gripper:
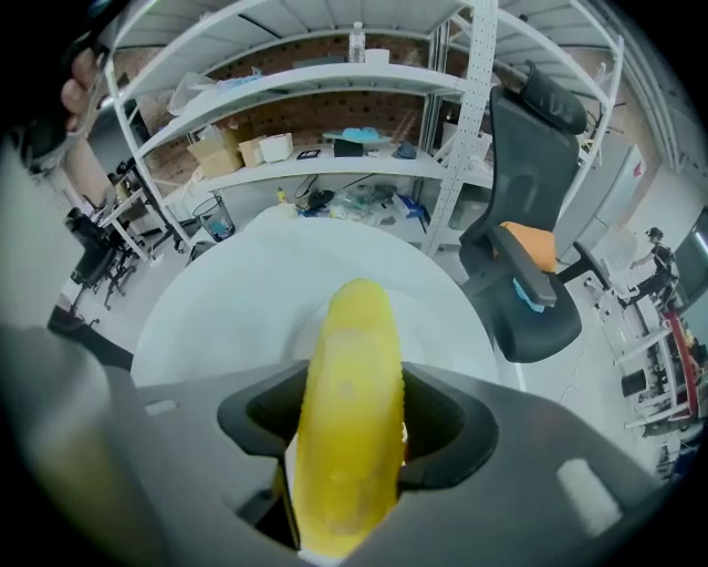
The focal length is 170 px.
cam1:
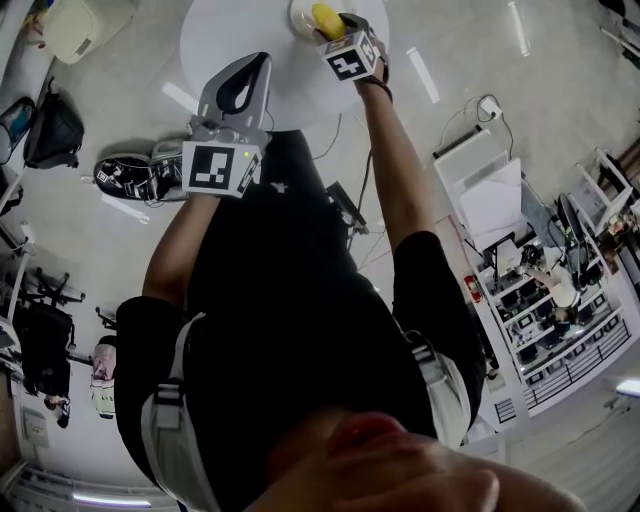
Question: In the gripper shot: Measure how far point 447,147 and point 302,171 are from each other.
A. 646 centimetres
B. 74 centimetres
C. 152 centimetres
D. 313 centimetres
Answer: B. 74 centimetres

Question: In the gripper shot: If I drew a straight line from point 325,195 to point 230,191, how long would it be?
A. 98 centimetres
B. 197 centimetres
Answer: A. 98 centimetres

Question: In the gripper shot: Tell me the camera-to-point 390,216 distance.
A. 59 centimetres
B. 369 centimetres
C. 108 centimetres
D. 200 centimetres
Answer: C. 108 centimetres

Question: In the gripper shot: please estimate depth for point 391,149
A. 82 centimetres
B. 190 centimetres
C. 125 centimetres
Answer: A. 82 centimetres

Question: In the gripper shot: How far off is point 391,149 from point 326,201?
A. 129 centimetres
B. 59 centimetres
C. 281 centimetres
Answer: B. 59 centimetres

